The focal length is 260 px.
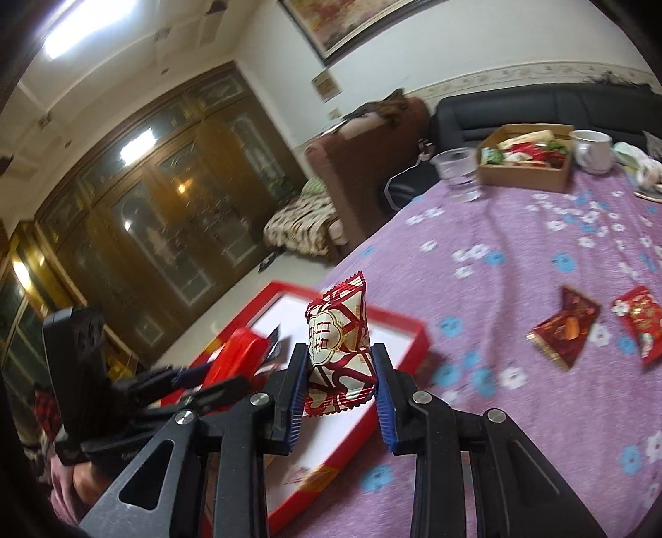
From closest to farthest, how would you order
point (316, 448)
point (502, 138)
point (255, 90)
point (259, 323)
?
1. point (316, 448)
2. point (259, 323)
3. point (502, 138)
4. point (255, 90)

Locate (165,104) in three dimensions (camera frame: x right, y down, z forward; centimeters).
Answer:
(-203.9, -213.8, 190.1)

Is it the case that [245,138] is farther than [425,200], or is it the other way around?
[245,138]

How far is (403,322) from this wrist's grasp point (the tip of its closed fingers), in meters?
0.087

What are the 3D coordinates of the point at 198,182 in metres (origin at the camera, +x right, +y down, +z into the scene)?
(-1.601, -1.182, 2.449)

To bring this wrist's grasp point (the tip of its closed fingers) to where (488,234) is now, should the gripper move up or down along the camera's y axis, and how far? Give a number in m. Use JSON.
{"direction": "up", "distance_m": 0.098}

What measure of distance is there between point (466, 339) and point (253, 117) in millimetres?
3429

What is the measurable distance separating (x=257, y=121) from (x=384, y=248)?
127.17 inches

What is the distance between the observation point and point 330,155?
1.149m

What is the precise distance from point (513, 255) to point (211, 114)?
3353 millimetres

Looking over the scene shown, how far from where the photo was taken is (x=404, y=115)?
123.6 centimetres

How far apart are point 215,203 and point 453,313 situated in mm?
3025

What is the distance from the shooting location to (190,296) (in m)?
2.673

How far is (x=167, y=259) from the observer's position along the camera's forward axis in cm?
242.6

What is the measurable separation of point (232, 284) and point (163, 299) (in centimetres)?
90.3

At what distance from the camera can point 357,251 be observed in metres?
0.387

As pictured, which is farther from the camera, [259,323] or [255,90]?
[255,90]

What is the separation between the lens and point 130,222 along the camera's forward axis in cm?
205.7

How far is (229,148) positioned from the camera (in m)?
2.547

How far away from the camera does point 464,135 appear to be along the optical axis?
1.174 metres

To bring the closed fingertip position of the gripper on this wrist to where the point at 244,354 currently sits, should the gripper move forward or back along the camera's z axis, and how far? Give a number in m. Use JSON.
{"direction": "forward", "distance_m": 0.046}

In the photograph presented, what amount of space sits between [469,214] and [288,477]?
373 mm

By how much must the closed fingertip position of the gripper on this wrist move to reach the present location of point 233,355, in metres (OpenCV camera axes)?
(-0.081, 0.018, 0.050)

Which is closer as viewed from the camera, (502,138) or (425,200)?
(425,200)

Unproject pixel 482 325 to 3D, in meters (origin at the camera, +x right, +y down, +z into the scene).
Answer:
(0.122, 0.034, 0.188)

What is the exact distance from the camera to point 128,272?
7.055 ft

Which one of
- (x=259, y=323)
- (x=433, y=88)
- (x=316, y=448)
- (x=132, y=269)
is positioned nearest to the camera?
(x=316, y=448)
